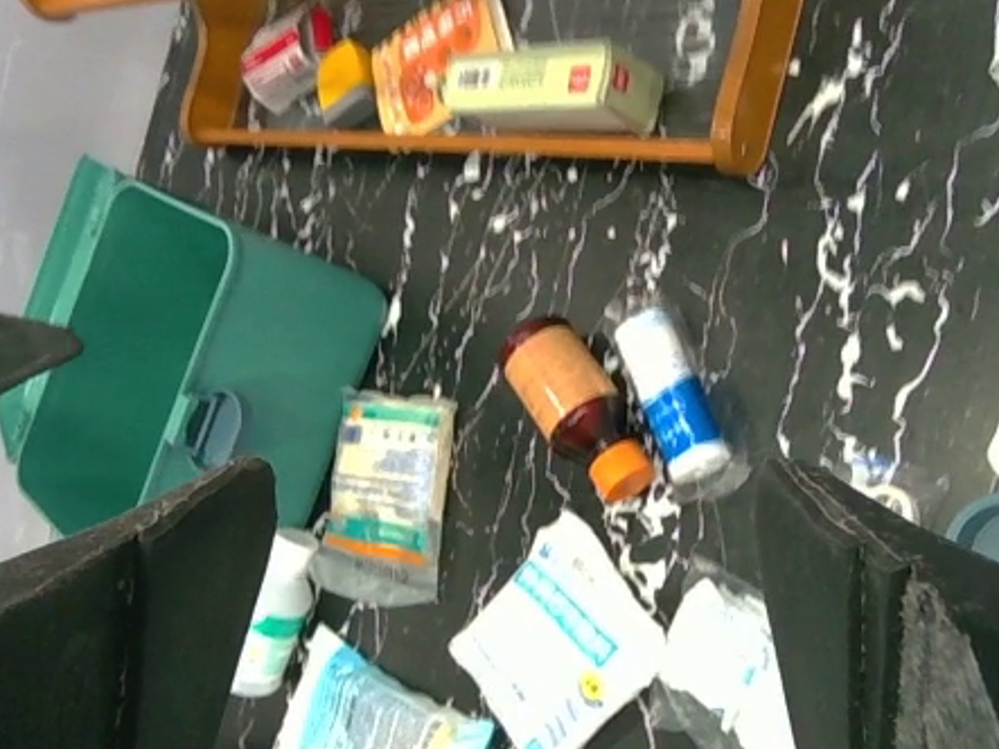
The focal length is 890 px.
| the white bottle located at <285, 594> to the orange cap located at <621, 470> dist | 9.8 in |
| farther from viewpoint the white bottle located at <285, 594> vs the orange cap located at <621, 470> | The white bottle |
| the orange cap located at <621, 470> aperture needed | 1.1 in |
